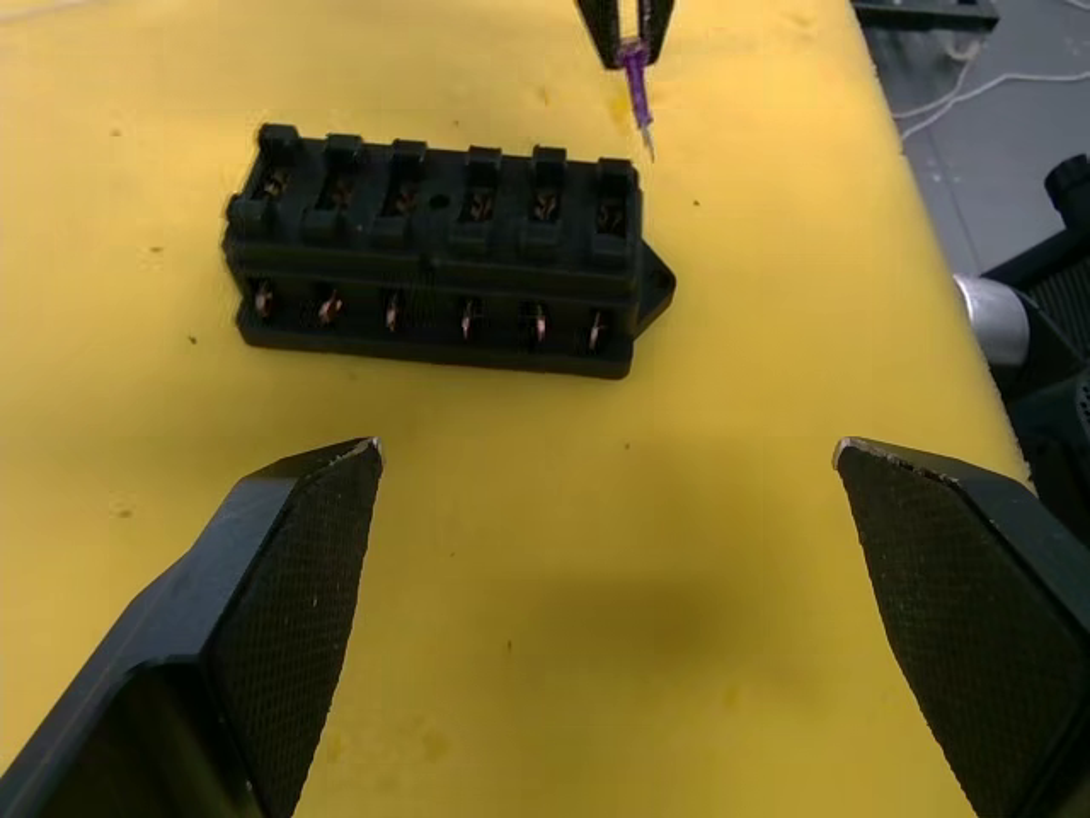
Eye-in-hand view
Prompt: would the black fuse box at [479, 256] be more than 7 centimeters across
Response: No.

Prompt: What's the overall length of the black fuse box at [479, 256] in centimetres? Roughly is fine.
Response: 10 centimeters.

